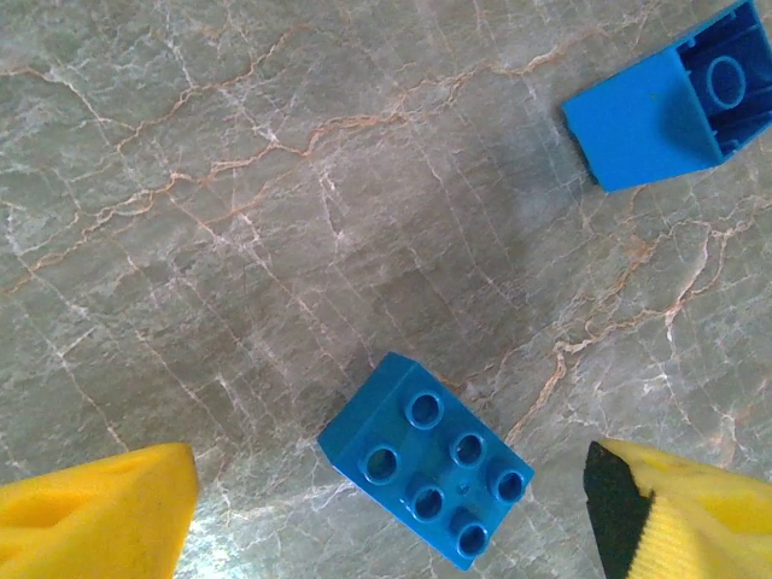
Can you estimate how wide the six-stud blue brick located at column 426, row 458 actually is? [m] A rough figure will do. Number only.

0.03

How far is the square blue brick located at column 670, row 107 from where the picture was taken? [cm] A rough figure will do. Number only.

12

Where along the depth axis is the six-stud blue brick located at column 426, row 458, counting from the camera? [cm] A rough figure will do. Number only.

11

